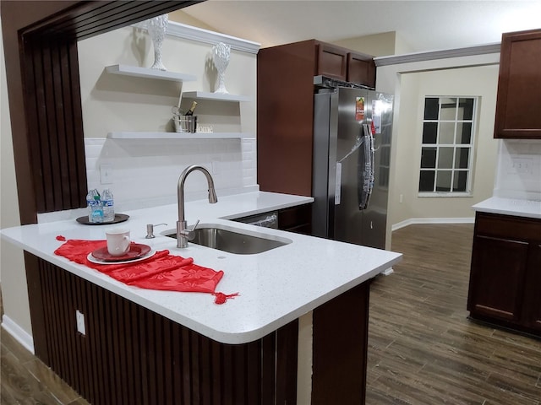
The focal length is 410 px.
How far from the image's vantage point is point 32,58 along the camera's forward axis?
2152 millimetres

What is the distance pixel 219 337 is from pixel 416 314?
99.5 inches

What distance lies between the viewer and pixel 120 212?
2.74 meters

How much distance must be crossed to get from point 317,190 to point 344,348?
1.82 metres

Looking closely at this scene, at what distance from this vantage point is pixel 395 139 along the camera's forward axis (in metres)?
4.12

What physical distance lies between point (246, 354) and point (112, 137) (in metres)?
1.79

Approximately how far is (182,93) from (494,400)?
8.97 ft

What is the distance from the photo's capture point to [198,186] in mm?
3242

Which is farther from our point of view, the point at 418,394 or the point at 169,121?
the point at 169,121

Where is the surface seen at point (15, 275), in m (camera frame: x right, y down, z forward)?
(-1.66, 0.48, 2.68)

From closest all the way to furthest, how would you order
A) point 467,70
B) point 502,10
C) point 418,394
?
point 418,394
point 502,10
point 467,70

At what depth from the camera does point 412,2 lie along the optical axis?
4289 millimetres

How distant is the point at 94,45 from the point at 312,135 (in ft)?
5.59

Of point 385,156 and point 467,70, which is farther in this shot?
point 467,70

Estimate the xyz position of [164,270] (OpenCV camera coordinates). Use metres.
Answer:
(-0.39, 0.25, 1.50)

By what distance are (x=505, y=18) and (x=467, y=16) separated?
0.39 meters

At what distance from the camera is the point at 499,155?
3.42 metres

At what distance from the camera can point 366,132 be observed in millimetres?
3461

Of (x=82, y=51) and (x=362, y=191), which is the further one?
(x=362, y=191)

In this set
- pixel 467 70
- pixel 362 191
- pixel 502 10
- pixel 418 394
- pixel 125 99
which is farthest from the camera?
pixel 467 70

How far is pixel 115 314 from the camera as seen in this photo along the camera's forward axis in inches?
71.9

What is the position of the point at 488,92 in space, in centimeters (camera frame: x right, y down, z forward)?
(336, -170, 634)

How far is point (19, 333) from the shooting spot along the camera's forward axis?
2.77 m
